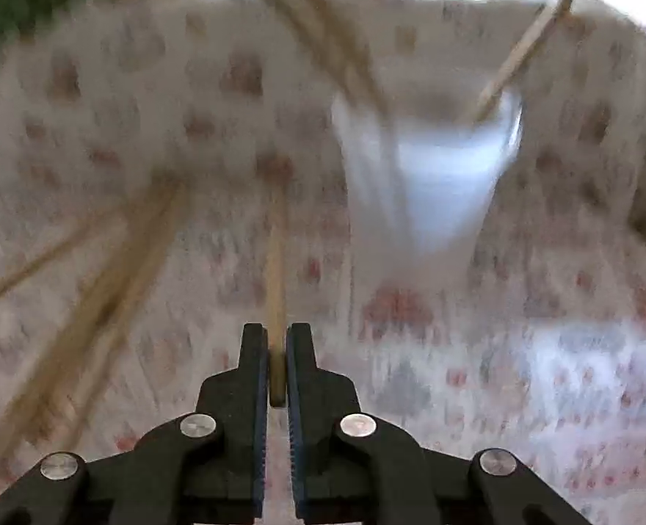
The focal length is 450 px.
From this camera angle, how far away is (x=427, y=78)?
0.244 m

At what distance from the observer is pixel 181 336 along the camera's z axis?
0.231m

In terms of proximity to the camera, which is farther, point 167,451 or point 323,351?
point 323,351

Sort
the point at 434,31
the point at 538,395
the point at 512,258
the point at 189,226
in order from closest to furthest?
the point at 538,395
the point at 434,31
the point at 512,258
the point at 189,226

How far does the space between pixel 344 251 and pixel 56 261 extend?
195 mm

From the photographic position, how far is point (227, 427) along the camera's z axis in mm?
80

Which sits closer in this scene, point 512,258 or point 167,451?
point 167,451

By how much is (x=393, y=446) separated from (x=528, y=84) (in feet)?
0.910

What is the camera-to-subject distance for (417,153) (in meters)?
0.185

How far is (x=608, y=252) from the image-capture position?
0.896 feet

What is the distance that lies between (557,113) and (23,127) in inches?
15.92

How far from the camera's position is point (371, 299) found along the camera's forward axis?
25.0 cm

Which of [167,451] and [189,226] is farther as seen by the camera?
[189,226]

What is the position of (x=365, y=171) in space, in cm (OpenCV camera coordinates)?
(2.0, -4.3, 21.0)

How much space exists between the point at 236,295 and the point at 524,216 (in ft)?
0.680

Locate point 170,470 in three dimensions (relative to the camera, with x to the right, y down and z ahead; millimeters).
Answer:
(-24, 34, 65)

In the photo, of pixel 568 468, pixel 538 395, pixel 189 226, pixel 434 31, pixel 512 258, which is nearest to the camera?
pixel 568 468

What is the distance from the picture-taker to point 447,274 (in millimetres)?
250

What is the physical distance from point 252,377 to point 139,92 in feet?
0.828

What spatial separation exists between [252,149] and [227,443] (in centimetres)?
26.1

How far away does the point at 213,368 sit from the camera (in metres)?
0.217

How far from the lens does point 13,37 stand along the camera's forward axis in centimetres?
22.0

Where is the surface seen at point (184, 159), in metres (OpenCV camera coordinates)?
(-0.101, -0.075, 0.314)
